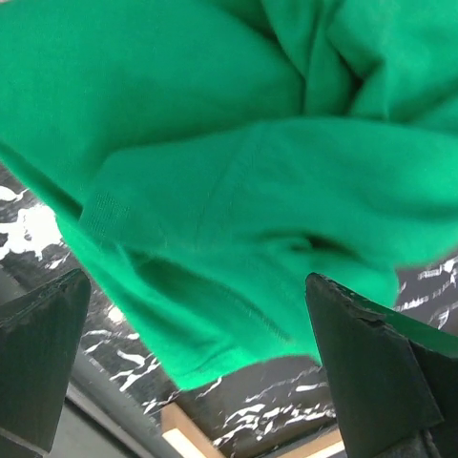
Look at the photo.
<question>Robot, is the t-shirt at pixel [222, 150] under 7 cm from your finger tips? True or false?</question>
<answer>true</answer>
